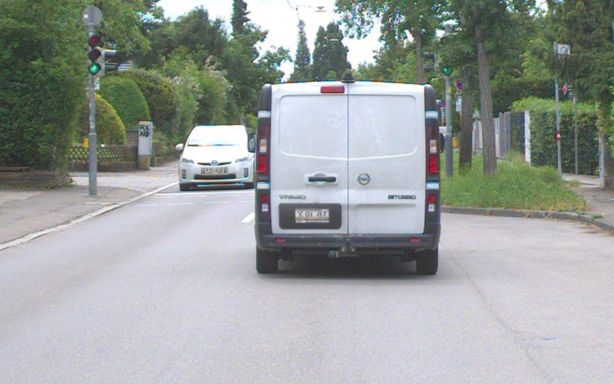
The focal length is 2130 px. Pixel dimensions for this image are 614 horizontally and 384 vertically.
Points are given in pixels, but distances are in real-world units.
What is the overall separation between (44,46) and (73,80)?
1.02 meters

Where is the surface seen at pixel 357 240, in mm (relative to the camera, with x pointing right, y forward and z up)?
(481, 20276, -456)

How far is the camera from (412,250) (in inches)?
795

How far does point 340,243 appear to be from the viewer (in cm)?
2017

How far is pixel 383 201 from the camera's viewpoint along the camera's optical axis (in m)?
20.3

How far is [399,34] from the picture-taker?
63.2 metres

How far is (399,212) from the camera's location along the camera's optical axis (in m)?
20.3

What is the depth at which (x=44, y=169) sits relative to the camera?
154 ft

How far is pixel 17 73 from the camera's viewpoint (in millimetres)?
47155

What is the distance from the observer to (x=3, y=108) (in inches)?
1856

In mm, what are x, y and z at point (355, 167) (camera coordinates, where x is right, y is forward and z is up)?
(460, 20255, 237)

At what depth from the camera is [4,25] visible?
4708 cm

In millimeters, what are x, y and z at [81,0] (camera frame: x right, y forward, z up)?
(-4971, 47101, 4203)
